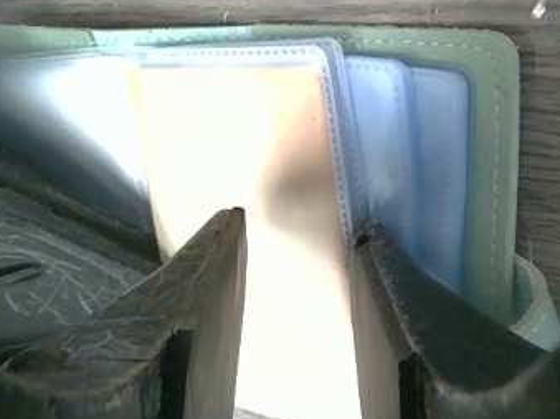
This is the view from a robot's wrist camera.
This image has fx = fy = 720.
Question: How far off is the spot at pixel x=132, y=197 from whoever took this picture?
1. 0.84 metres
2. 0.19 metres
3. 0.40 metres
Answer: 2

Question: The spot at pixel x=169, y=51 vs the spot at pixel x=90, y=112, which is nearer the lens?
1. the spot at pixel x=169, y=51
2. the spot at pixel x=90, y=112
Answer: 1

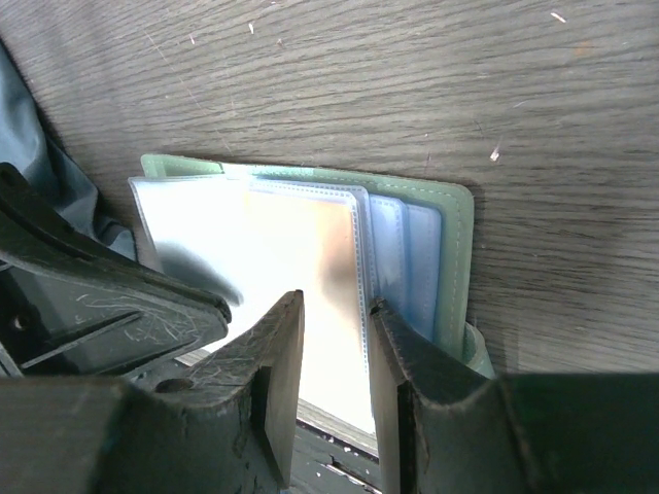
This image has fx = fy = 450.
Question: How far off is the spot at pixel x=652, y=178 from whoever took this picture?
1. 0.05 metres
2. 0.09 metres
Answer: 2

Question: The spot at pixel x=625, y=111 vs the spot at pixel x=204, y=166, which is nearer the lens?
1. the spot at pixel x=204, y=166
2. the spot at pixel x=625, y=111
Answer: 2

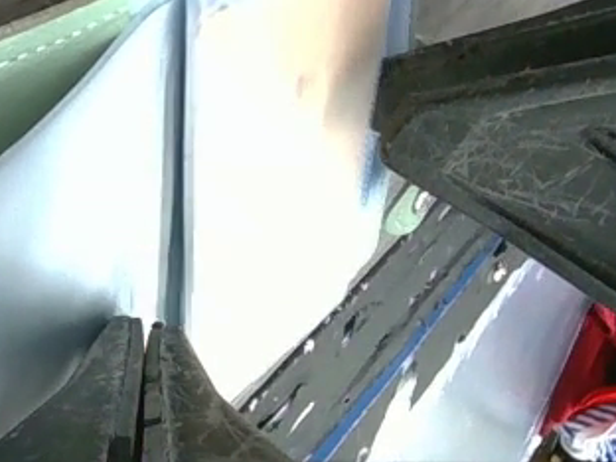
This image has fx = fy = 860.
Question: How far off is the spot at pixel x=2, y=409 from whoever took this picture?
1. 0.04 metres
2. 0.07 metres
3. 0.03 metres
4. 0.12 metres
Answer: 4

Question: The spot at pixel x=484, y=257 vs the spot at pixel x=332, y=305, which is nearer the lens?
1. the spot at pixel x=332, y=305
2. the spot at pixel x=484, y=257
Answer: 1

